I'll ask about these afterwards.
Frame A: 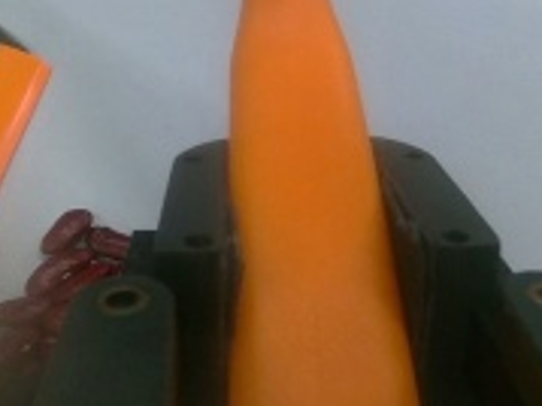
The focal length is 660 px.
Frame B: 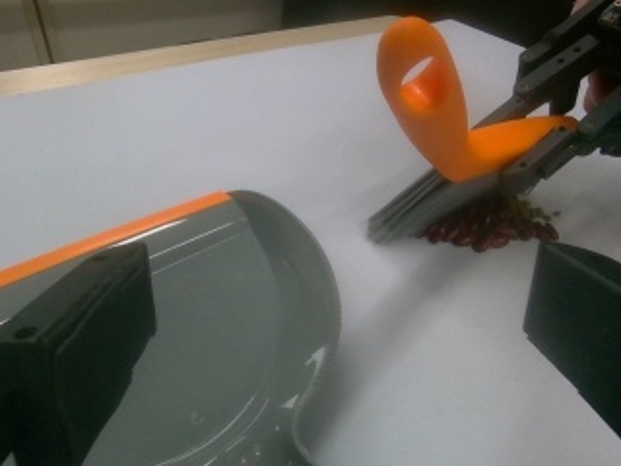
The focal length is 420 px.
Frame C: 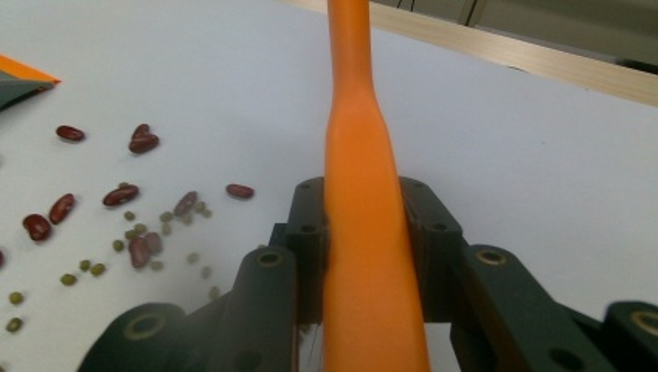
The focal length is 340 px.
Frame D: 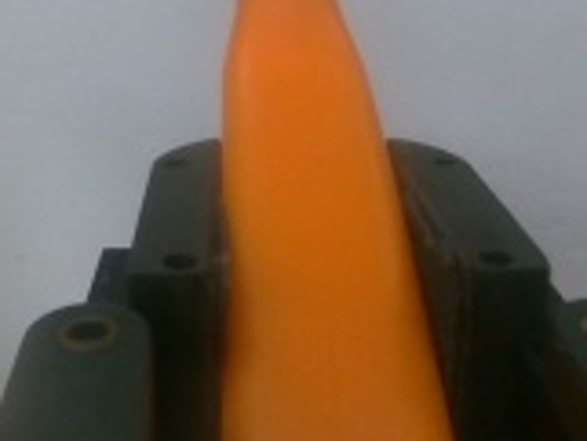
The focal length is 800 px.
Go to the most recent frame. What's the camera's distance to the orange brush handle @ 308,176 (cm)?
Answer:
9.8
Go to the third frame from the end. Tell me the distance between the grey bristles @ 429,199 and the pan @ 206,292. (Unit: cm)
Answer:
13.3
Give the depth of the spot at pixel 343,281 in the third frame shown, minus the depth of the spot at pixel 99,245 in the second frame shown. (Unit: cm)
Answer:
-13.9
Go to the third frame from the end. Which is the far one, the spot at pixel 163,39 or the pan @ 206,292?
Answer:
spot at pixel 163,39
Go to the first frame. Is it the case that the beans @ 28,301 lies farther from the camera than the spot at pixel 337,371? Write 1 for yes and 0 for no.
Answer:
1
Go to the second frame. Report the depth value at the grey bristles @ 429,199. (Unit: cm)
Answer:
24.1
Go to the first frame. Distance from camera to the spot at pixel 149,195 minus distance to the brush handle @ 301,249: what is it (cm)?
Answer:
8.4
